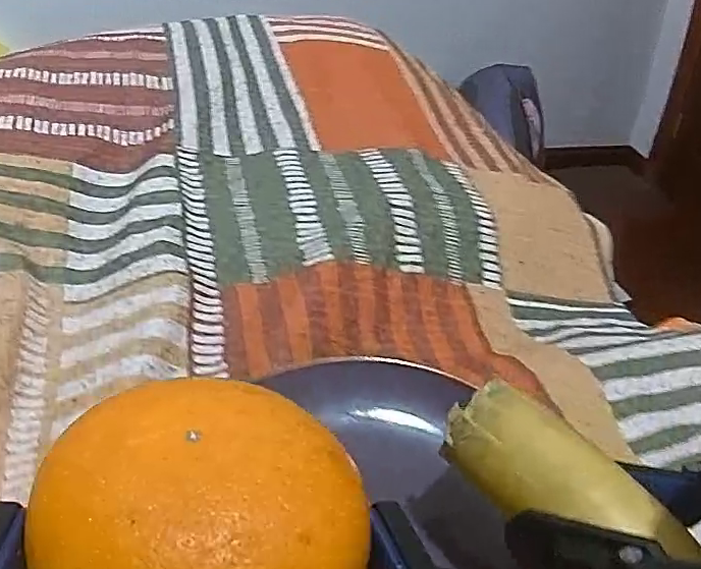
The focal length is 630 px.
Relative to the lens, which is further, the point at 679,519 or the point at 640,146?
the point at 640,146

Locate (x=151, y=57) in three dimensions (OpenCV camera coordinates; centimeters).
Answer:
(-16.1, -19.9, 49.3)

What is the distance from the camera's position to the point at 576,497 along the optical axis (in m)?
0.180

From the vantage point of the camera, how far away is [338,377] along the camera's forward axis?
28.6cm

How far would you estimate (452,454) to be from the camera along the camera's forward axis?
0.681 feet

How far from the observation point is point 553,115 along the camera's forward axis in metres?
1.837

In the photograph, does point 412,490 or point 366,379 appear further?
point 366,379

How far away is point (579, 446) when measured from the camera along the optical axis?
0.193m

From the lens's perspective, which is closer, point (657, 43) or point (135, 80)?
point (135, 80)

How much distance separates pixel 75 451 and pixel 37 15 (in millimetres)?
1167

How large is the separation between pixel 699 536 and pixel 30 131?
47.6 cm

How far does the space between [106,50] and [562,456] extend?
47.4 cm

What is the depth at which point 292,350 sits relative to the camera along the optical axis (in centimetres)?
31.1

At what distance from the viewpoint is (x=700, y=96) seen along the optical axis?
1797mm

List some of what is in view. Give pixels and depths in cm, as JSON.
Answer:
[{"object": "big orange", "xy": [197, 536], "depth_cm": 8.6}]

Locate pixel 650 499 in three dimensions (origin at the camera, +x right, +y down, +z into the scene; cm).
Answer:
(10.1, 6.4, 17.8)

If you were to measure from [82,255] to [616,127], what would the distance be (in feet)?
6.839

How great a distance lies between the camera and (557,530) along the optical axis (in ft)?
0.560
